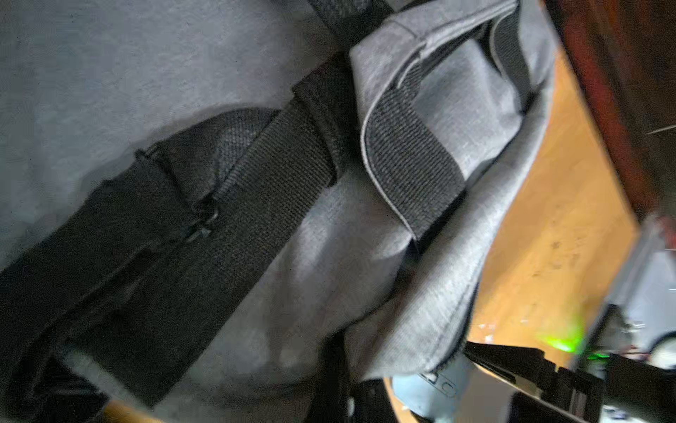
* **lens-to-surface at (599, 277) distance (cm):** 37.4
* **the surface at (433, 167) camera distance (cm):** 8.1
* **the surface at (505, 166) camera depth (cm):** 9.3
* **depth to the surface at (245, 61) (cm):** 9.0
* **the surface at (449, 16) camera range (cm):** 8.2
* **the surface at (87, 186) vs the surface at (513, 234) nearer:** surface at (87, 186)
